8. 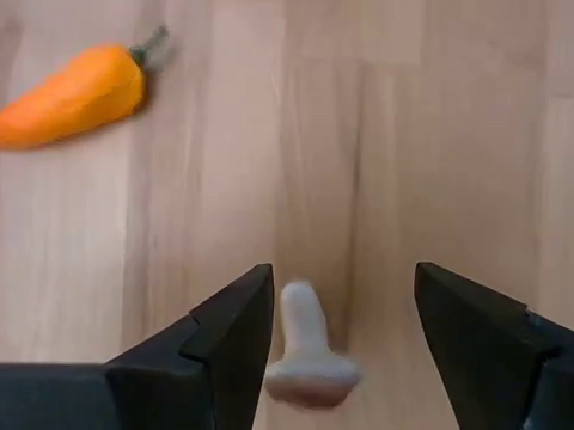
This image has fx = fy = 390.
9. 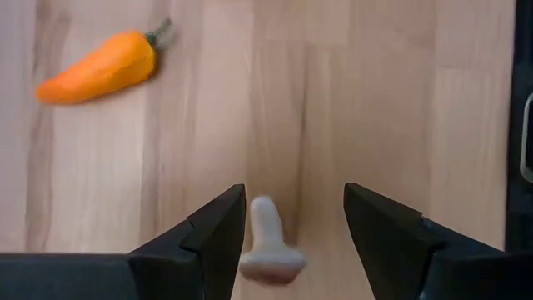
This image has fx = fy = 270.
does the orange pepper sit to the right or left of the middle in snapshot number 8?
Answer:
Left
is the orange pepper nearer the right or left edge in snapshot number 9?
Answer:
Left
